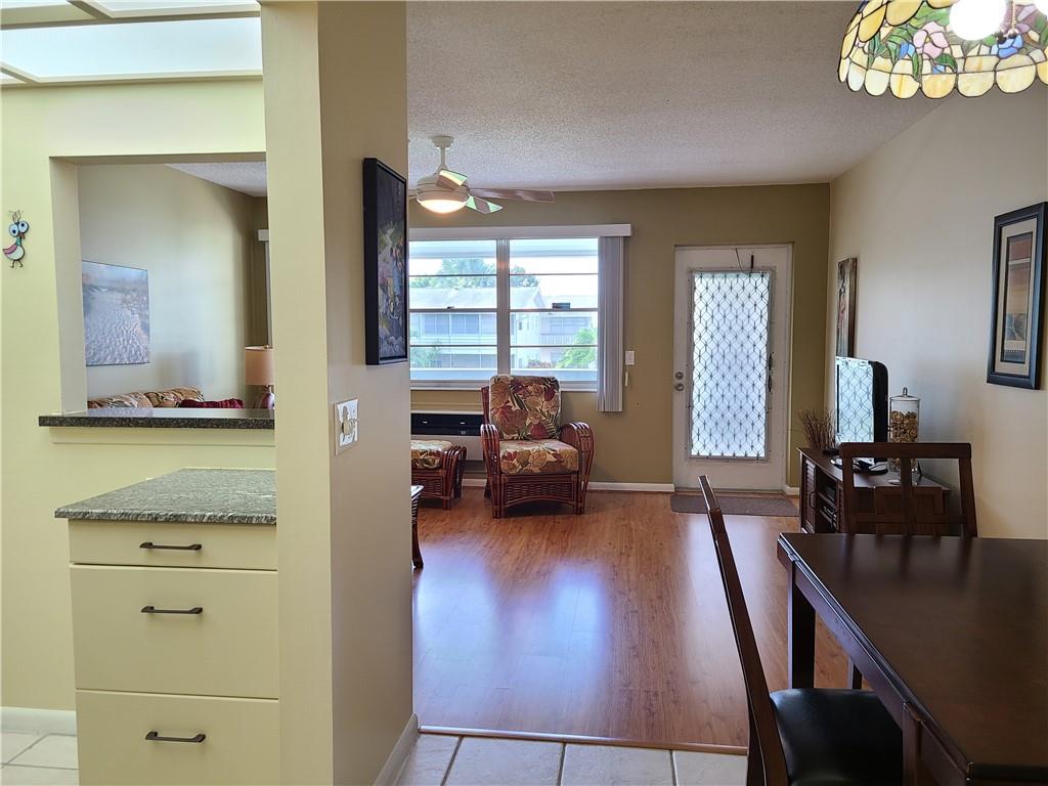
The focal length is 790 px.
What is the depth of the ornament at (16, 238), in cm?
248.3
